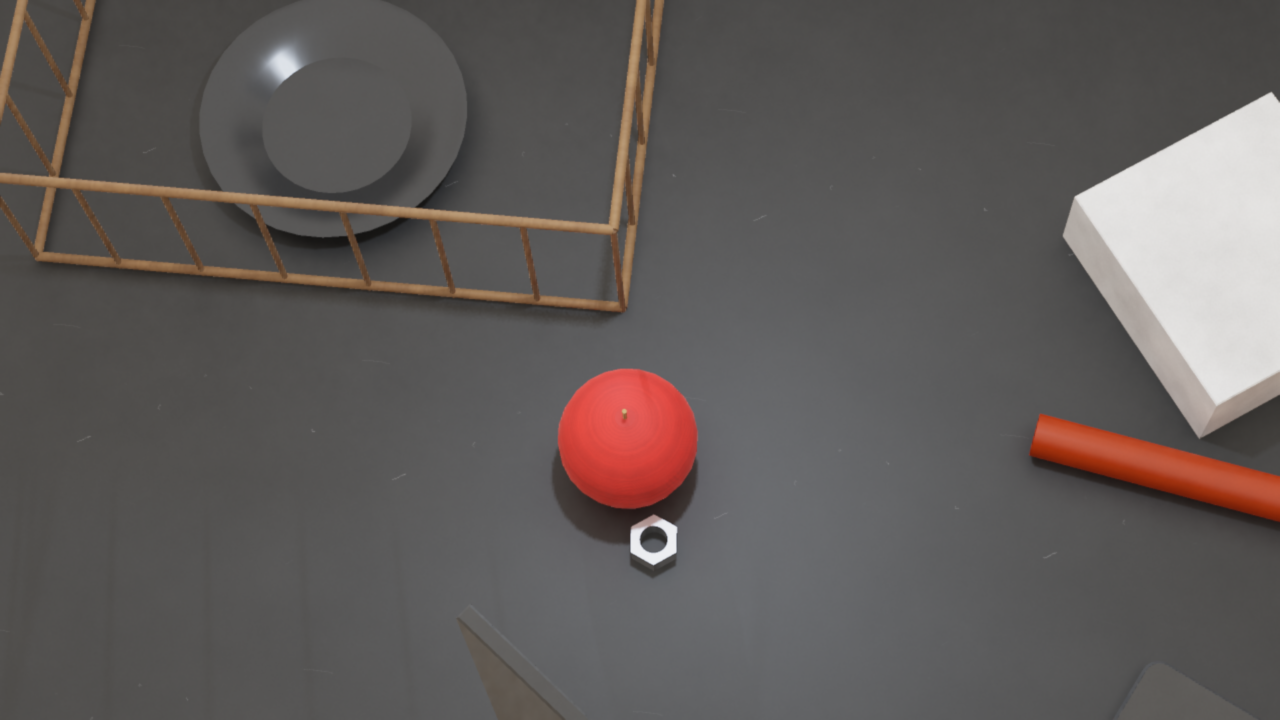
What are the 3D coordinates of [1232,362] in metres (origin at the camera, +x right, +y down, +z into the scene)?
(0.332, 0.001, 1.399)

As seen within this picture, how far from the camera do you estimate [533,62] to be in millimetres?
1547

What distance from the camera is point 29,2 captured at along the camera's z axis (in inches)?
62.04

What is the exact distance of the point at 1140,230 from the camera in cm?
142.9

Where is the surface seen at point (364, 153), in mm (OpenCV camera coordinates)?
(-168, -126, 1525)

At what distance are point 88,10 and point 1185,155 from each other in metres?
0.68

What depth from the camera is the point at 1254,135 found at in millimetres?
1448

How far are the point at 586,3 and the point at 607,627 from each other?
1.316 feet

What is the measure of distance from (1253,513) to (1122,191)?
0.650ft

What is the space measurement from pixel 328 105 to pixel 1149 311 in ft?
1.68

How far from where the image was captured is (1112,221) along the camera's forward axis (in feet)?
4.70

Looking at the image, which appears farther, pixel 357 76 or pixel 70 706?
pixel 357 76

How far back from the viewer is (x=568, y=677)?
140.9 cm

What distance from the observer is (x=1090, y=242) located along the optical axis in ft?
4.76

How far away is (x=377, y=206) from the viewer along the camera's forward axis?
138.4cm

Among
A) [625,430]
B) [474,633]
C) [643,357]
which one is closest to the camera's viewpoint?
[474,633]
